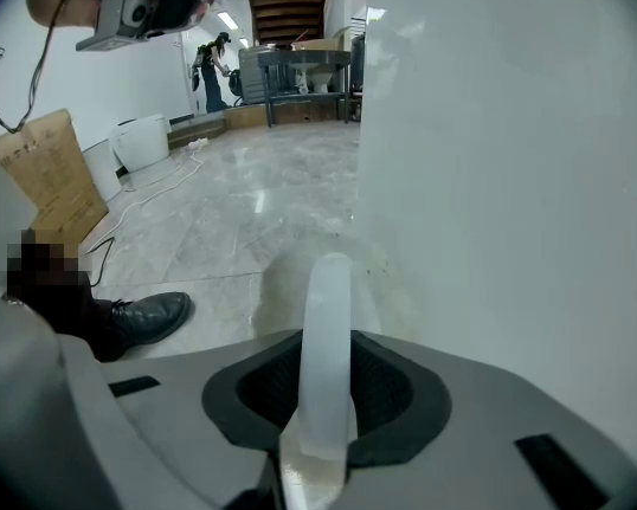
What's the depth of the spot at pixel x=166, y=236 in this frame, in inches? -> The spot at pixel x=166, y=236 sits about 18.9 in away.
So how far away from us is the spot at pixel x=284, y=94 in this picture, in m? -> It's 1.685 m away.
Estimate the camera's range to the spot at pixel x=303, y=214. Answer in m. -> 0.505 m, roughly.
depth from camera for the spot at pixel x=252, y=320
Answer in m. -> I'd estimate 0.303 m.
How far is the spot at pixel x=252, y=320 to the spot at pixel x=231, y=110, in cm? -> Best guess: 279.1 cm.
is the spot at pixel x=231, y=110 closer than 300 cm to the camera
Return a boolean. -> true
